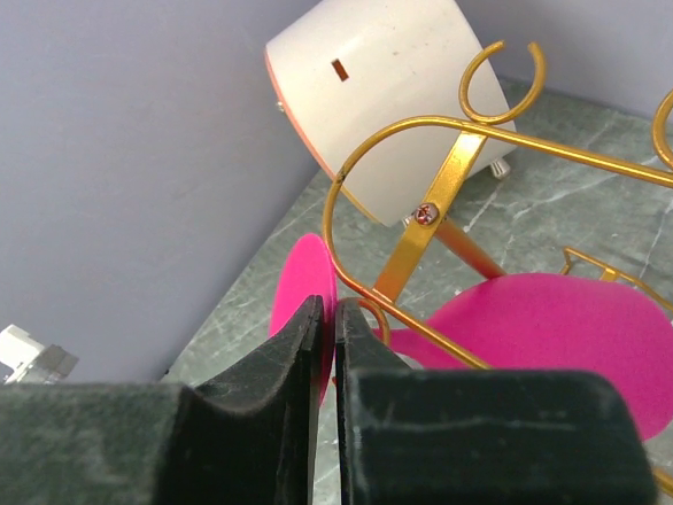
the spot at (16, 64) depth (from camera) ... 47.3 cm
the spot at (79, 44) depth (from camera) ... 49.5 cm
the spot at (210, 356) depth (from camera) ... 69.7 cm
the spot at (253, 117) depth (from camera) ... 65.5 cm
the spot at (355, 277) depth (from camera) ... 60.1 cm
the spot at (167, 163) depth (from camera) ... 61.3 cm
